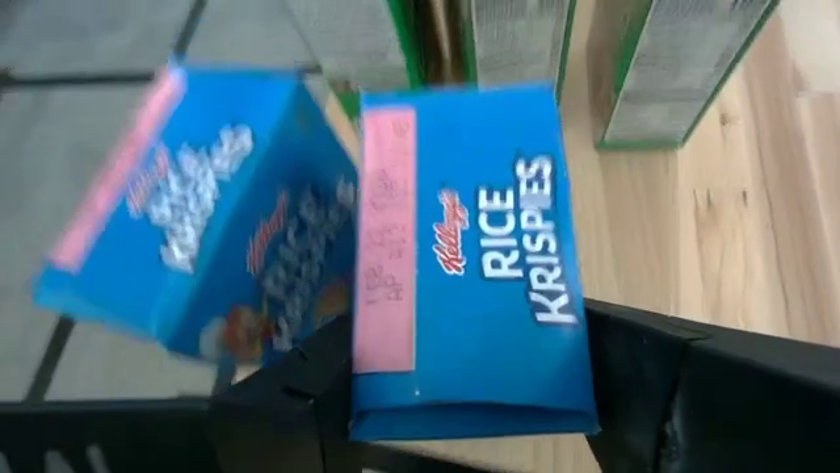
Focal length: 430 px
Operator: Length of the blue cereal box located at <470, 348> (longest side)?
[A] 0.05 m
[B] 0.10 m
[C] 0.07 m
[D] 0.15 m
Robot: [C]
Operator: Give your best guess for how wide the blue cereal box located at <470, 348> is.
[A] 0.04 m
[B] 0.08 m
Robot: [A]
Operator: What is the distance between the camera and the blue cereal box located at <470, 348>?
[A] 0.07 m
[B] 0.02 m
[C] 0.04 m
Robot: [A]
